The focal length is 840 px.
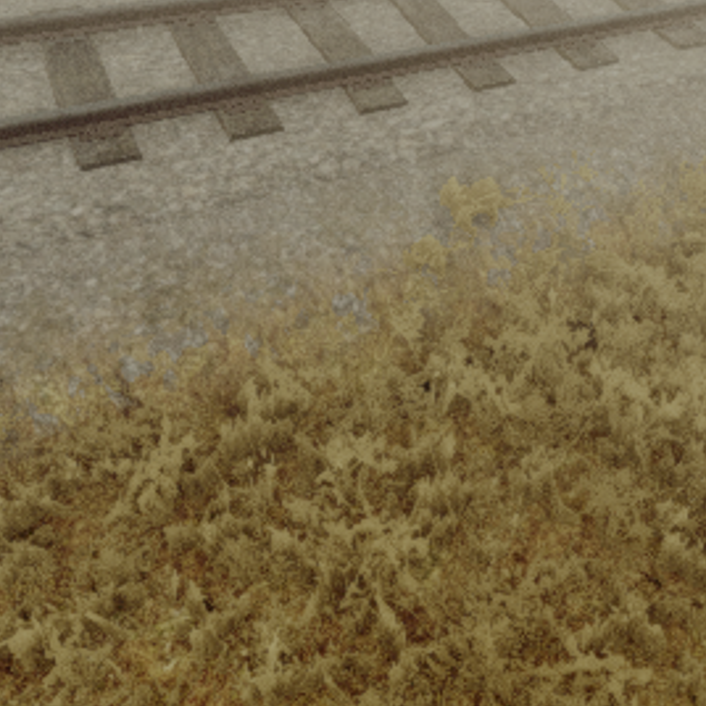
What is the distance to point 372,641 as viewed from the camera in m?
4.91

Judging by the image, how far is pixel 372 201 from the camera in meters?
6.57

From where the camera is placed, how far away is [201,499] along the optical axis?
558 cm

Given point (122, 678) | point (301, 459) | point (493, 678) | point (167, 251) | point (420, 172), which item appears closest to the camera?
point (493, 678)

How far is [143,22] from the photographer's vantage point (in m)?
7.98

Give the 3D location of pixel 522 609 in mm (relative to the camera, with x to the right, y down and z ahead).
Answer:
(961, 1397, 4696)

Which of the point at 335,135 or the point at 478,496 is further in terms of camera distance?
the point at 335,135

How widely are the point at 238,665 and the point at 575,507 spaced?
2145 mm

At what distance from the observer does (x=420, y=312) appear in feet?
20.5

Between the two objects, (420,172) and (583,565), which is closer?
(583,565)

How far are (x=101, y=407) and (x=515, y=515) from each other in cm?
268

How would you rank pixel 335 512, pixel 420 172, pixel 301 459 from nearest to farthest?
pixel 335 512, pixel 301 459, pixel 420 172

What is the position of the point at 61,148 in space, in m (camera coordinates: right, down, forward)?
(-2.11, -1.58, 6.83)

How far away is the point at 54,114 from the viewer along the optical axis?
6.73 meters

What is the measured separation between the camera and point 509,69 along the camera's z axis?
7589mm

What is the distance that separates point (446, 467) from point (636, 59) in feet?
15.8

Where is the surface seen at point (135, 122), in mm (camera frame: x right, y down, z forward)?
(-1626, -1831, 6933)

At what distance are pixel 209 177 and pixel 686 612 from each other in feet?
14.9

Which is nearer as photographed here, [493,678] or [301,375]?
[493,678]

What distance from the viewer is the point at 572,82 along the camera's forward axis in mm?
7448

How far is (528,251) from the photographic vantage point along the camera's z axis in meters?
6.45

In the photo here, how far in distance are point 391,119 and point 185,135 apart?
1.63m

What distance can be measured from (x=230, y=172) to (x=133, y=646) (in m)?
3.38
